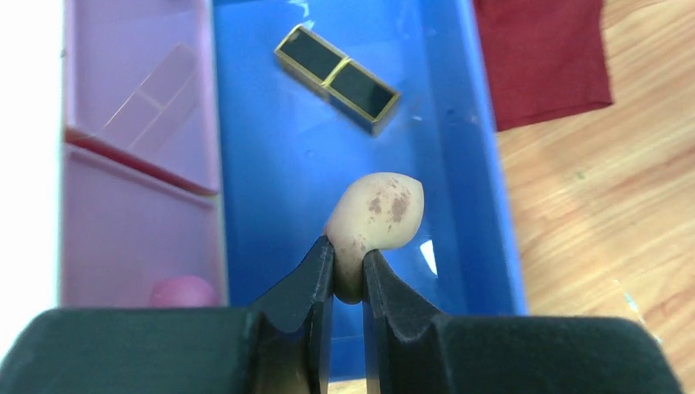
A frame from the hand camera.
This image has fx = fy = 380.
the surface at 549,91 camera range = 30.7 cm
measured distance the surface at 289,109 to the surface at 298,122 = 1.0 cm
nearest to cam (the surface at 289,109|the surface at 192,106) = The surface at 192,106
